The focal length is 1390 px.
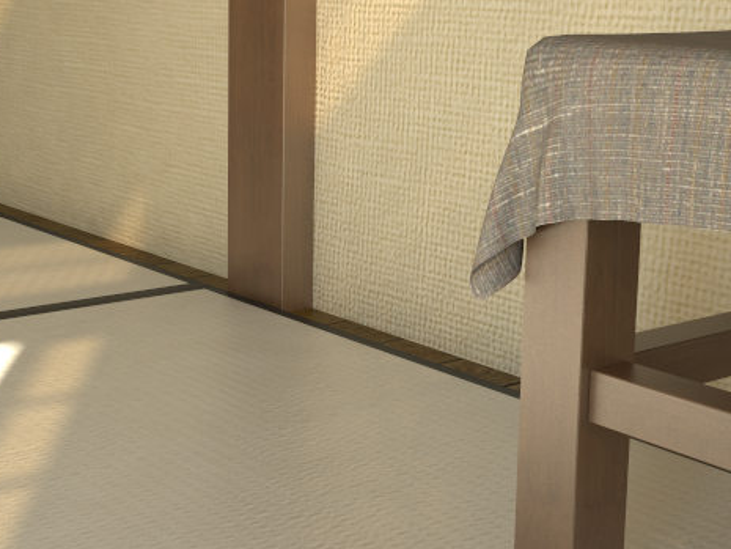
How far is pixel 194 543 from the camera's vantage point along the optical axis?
63.4 inches

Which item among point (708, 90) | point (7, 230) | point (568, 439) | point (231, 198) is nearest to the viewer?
point (708, 90)

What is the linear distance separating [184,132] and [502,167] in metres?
1.81

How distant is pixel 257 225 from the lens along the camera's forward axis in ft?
8.95

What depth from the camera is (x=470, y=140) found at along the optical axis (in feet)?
7.68

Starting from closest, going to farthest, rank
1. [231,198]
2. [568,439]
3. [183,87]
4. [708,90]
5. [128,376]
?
[708,90], [568,439], [128,376], [231,198], [183,87]

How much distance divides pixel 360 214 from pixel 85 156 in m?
1.08

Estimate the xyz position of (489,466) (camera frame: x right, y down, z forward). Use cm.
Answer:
(16, 25, 188)

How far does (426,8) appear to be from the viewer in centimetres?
238

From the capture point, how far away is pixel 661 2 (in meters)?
2.00

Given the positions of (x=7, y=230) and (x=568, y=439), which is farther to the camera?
(x=7, y=230)

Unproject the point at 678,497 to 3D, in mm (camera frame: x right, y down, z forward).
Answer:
(393, 280, 1789)

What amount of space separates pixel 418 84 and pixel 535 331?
1132 millimetres

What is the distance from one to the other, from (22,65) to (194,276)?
1.00 metres

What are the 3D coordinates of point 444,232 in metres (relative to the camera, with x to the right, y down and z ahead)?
(0.14, -0.07, 2.42)

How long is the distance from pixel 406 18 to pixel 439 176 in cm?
29

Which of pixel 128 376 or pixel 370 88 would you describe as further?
pixel 370 88

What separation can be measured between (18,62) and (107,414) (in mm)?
1854

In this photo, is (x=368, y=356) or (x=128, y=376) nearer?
(x=128, y=376)

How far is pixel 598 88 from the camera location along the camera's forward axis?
124cm

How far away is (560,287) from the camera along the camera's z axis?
133 cm

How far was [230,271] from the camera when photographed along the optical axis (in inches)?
111

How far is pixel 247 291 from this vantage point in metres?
2.78
